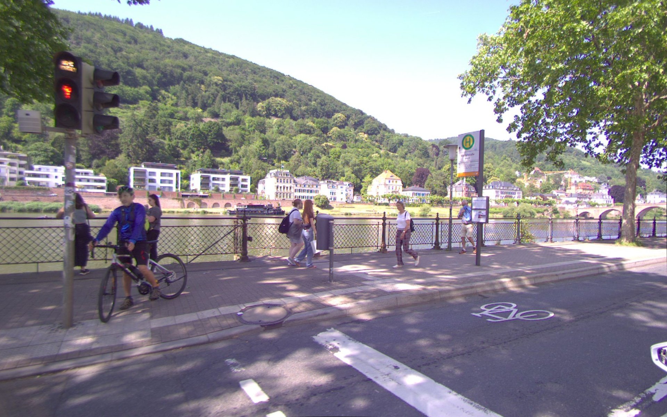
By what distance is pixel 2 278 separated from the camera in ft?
21.2

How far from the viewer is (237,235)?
379 inches

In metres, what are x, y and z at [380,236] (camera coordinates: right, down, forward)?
(1.45, 0.80, 11.28)

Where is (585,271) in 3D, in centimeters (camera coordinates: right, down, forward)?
(653, 152, 894)

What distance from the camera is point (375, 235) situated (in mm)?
11180

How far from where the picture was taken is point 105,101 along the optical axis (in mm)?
4333

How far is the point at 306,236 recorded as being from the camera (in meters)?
8.21

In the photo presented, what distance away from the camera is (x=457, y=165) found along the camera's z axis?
31.4 feet

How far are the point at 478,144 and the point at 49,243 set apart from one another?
997 cm

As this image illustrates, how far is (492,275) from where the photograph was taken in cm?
752

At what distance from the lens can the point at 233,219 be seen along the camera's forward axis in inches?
390

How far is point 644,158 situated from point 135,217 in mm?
30696

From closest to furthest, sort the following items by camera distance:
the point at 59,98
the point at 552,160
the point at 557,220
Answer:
the point at 59,98 → the point at 557,220 → the point at 552,160

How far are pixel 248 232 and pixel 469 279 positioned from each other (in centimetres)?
606

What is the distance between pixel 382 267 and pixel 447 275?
63.8 inches

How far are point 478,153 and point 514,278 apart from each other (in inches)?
129

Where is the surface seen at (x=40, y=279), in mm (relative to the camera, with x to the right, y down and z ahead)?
(-5621, 1246, 6506)

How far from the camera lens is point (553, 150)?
19.9 metres

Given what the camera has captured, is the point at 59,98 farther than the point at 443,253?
No

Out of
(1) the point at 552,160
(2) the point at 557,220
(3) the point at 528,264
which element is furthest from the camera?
(1) the point at 552,160

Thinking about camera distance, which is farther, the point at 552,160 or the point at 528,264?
the point at 552,160

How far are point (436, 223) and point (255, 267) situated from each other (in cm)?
736
